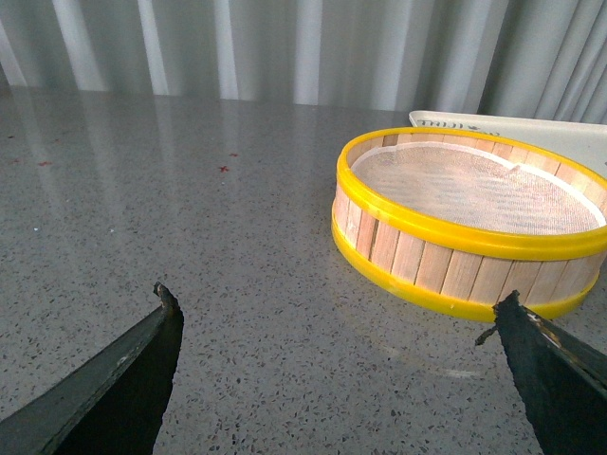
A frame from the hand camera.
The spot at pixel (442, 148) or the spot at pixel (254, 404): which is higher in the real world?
the spot at pixel (442, 148)

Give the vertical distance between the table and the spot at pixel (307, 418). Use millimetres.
0 millimetres

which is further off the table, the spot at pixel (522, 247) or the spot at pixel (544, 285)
the spot at pixel (522, 247)

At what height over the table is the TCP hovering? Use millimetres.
105 millimetres

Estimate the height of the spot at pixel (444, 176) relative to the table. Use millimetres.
30 millimetres

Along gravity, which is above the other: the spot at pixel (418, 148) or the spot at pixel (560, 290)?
the spot at pixel (418, 148)

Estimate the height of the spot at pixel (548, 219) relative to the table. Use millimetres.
29 millimetres

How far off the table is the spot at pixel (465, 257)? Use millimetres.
47 millimetres

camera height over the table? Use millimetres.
176 millimetres

